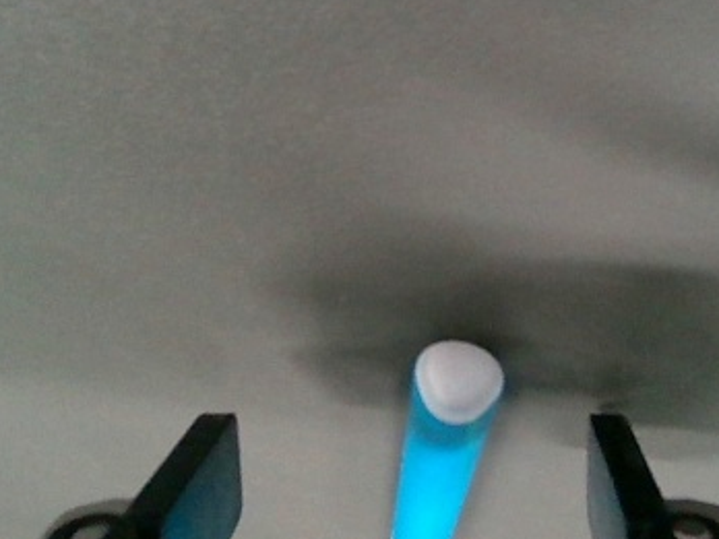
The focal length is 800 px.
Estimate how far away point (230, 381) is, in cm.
17.5
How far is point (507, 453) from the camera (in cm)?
17.3
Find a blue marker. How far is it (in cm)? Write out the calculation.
Location: (439, 486)
Edges: (399, 464), (474, 482)
Apparent span = sqrt((474 - 399)^2 + (482 - 464)^2) = 77 px
Real span ≈ 1.5 cm
Depth = focal length * real span / apparent span = 800 * 1.5 / 77 = 15.6 cm
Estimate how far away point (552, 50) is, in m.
0.091
